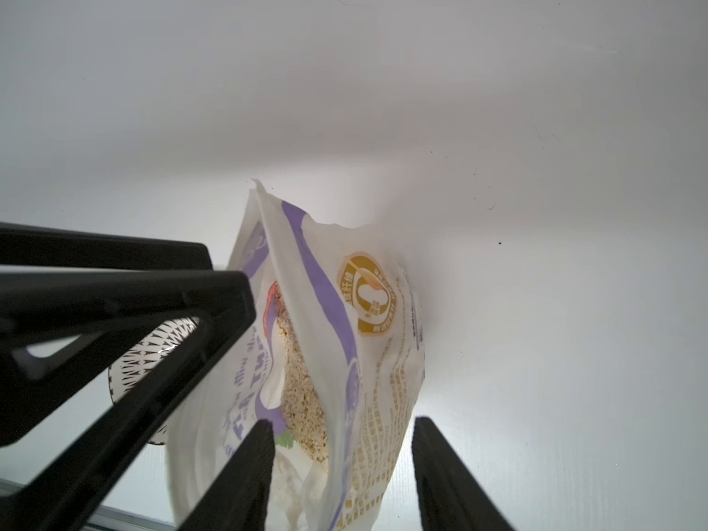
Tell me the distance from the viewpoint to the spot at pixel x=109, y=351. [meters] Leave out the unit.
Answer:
0.116
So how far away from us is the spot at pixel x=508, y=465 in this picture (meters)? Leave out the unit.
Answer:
0.253
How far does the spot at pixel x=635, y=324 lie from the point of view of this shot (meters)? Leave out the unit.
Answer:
0.242
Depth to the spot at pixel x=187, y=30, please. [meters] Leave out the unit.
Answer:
0.376
